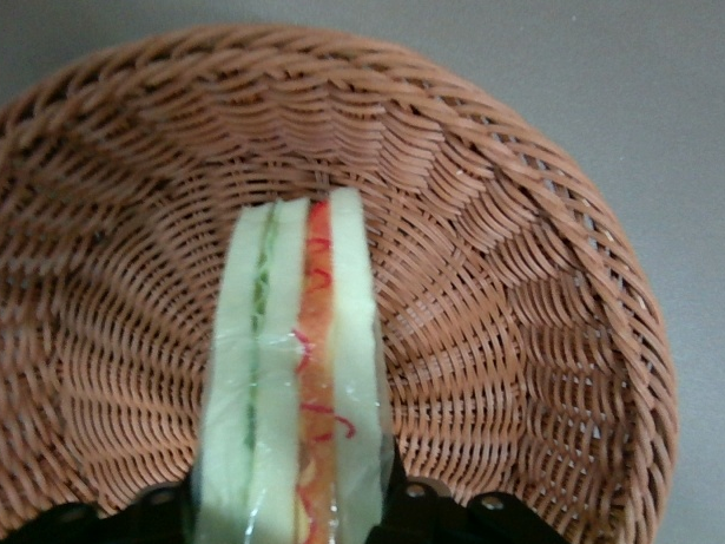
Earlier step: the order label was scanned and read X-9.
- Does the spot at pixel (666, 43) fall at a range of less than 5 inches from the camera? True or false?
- false
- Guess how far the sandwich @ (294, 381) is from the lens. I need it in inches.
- 4.9 inches
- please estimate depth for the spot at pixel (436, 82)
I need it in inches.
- 5.5 inches
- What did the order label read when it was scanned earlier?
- X-9
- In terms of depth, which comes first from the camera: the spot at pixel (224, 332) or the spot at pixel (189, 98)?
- the spot at pixel (224, 332)
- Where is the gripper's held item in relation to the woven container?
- The wrapped sandwich is over or inside the round wicker basket.
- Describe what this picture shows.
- A black gripper holds a plastic-wrapped sandwich with green and orange-red fillings at a round brown wicker basket on a grey surface.
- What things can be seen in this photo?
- A wrapped sandwich, a woven basket, black gripper fingers and a grey surface are in view.
